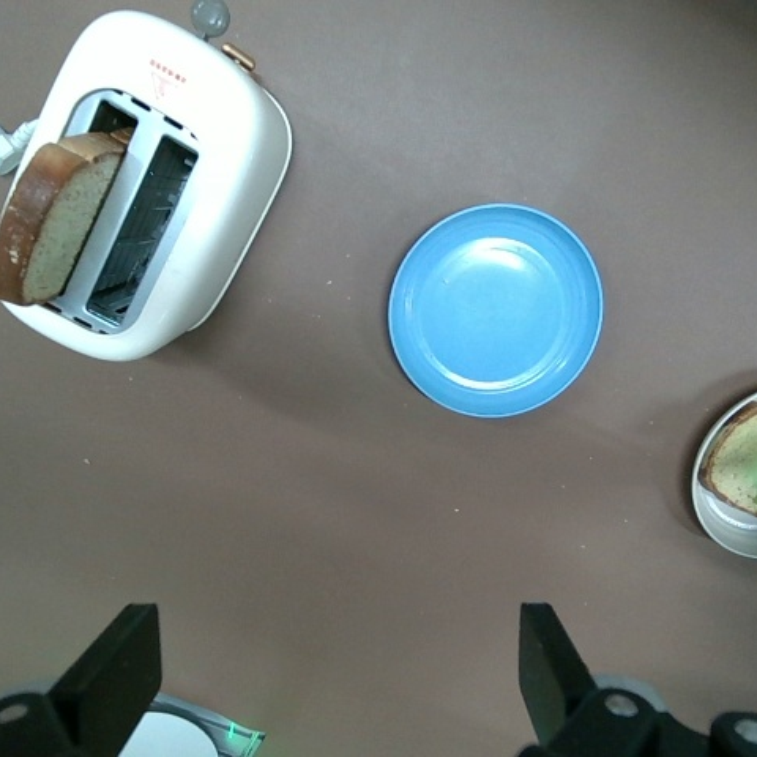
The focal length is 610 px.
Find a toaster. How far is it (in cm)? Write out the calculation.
Location: (194, 188)
Edge pixels: (58, 340), (212, 45)
Size in the image = √((212 − 58)² + (340 − 45)²) = 333 px
True size ≈ 21.7 cm
Depth = focal length × true size / size in the image = 610 × 21.7 / 333 = 39.8 cm
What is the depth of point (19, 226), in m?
0.322
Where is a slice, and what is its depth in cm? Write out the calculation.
Location: (62, 188)
Edge pixels: (10, 301), (86, 135)
Size in the image = √((86 − 10)² + (301 − 135)²) = 183 px
True size ≈ 10.6 cm
Depth = focal length × true size / size in the image = 610 × 10.6 / 183 = 35.3 cm
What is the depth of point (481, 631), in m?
0.690
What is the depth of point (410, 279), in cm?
56.2
